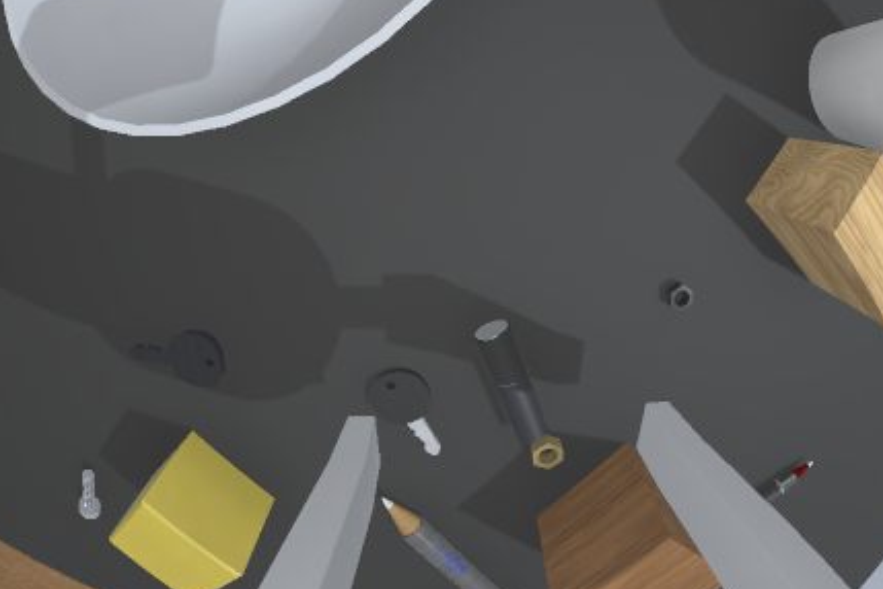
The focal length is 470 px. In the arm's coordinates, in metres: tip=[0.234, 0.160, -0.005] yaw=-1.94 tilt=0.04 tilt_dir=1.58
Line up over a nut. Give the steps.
Nut: at (548, 456)
Spot straight below the gripper: (508, 397)
Error right in the picture ≈ 0.022 m
Error up in the picture ≈ -0.040 m
Picture right, in the arm's axes = (cos(yaw), sin(yaw)) = (cos(-1.94), sin(-1.94)) = (-0.361, -0.933)
Picture up, in the arm's axes = (-sin(yaw), cos(yaw)) = (0.933, -0.361)
Move = error right · picture right + error up · picture up = 0.022 · (-0.361, -0.933) + (-0.040) · (0.933, -0.361) = (-0.045, -0.006) m
Goal = tip + move = (0.234, 0.160) + (-0.045, -0.006) = (0.189, 0.154) m
Distance to move = √((-0.045)² + (-0.006)²) = 0.045 m
Lined up to begin with (within 0.02 m)? 0.045 ≥ 0.02, so no
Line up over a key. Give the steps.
Key: at (404, 402)
Spot straight below the gripper: (508, 397)
Error right in the picture ≈ -0.039 m
Error up in the picture ≈ -0.009 m
Picture right, in the arm's axes = (cos(yaw), sin(yaw)) = (cos(-1.94), sin(-1.94)) = (-0.361, -0.933)
Picture up, in the arm's axes = (-sin(yaw), cos(yaw)) = (0.933, -0.361)
Move = error right · picture right + error up · picture up = -0.039 · (-0.361, -0.933) + (-0.009) · (0.933, -0.361) = (0.006, 0.040) m
Goal = tip + move = (0.234, 0.160) + (0.006, 0.040) = (0.240, 0.200) m
Distance to move = √(0.006² + 0.040²) = 0.040 m
Lined up to begin with (within 0.02 m)? 0.040 ≥ 0.02, so no
